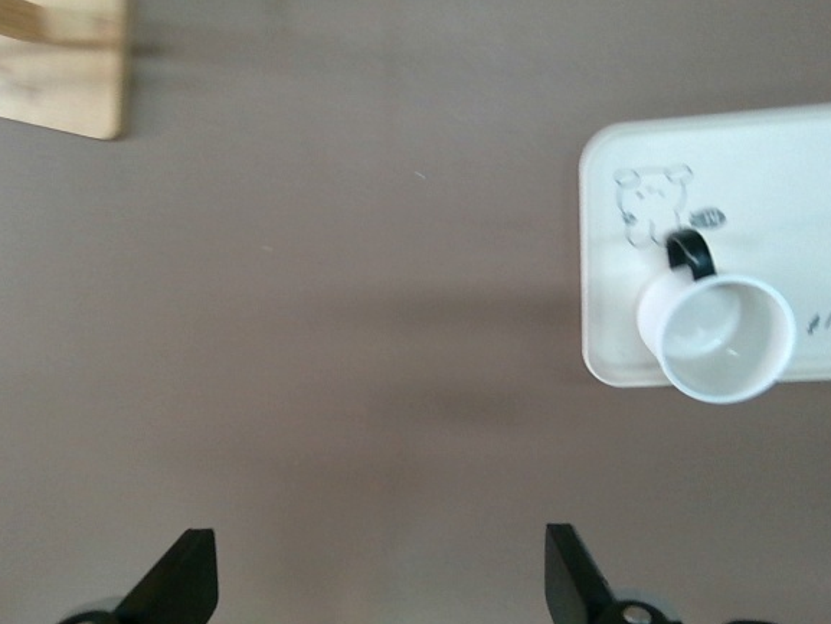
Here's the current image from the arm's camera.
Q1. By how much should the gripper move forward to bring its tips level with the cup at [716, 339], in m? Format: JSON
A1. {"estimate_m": 0.322}

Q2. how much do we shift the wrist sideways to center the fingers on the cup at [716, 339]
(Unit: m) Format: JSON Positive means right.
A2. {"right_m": 0.268}

